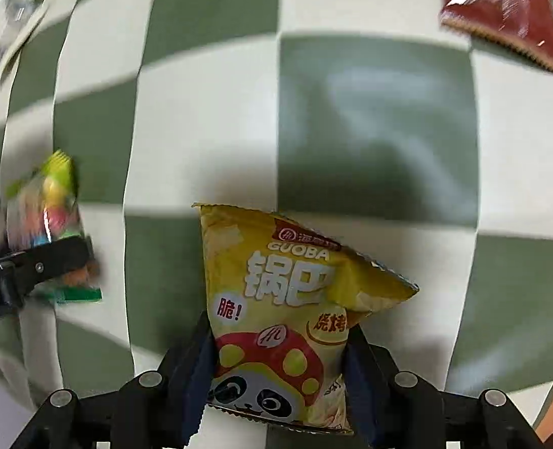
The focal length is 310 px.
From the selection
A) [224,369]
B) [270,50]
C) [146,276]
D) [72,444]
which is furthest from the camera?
[146,276]

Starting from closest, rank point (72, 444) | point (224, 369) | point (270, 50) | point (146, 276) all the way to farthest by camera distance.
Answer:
point (72, 444)
point (224, 369)
point (270, 50)
point (146, 276)

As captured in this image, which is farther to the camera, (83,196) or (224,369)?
(83,196)

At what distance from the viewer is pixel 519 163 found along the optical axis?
9.5 cm

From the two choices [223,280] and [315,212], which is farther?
[315,212]

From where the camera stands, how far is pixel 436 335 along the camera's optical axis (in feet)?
0.353

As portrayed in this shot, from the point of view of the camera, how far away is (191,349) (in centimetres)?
8.8

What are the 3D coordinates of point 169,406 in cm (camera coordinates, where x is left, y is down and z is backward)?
(2.8, 4.7, -6.8)

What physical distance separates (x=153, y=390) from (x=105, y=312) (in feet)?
0.365

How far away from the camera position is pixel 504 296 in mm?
99

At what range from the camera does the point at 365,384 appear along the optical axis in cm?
7.7

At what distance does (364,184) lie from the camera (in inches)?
4.45

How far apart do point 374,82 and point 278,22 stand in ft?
0.166

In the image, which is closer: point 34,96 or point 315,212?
point 315,212

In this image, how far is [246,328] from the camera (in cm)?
9.6

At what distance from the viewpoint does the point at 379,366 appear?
0.081 metres

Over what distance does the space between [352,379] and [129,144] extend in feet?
0.479

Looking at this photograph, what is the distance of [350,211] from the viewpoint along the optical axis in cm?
11.6

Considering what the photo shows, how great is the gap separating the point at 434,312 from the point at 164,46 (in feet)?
0.573

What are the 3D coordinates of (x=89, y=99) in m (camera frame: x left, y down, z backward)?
(0.110, -0.075, -0.151)

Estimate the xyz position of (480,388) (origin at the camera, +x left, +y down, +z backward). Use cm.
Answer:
(-9.0, 7.1, -10.2)

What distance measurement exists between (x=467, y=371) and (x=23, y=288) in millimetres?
203

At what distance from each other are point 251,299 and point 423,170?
3.05 inches
